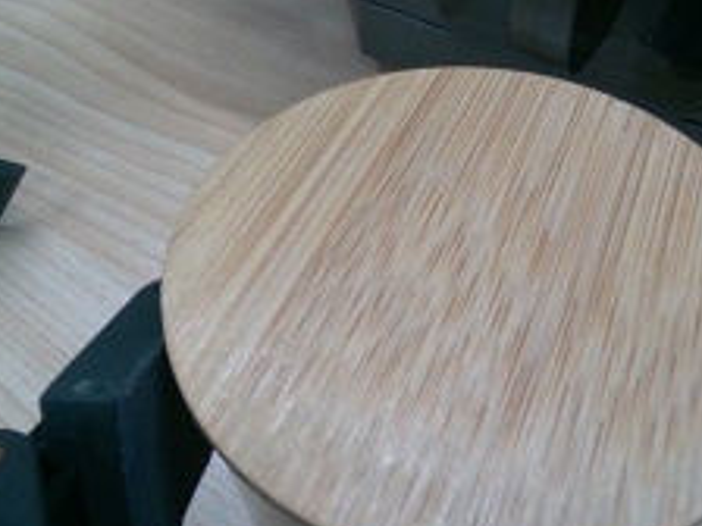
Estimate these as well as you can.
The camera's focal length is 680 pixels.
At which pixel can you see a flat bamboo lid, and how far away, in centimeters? (484, 311), 6 centimetres
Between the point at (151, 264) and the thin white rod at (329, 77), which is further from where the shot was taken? not visible
